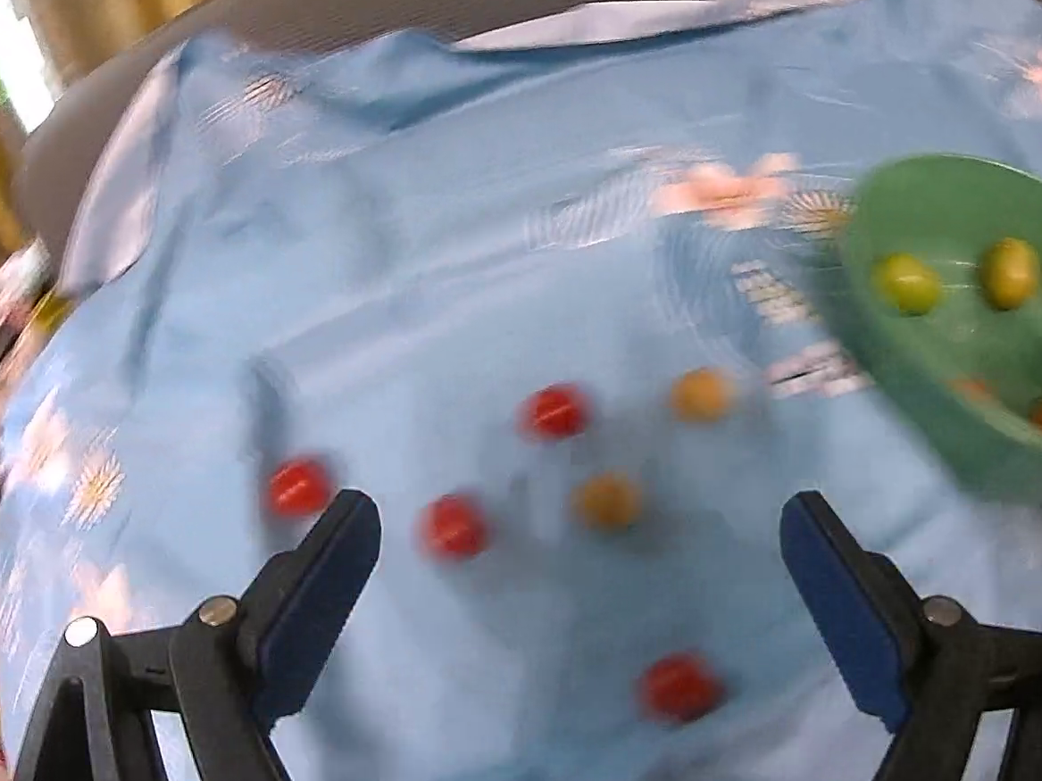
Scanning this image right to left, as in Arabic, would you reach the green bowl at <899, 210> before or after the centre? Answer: before
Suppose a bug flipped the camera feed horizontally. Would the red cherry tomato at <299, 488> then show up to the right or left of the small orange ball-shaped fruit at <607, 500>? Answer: right
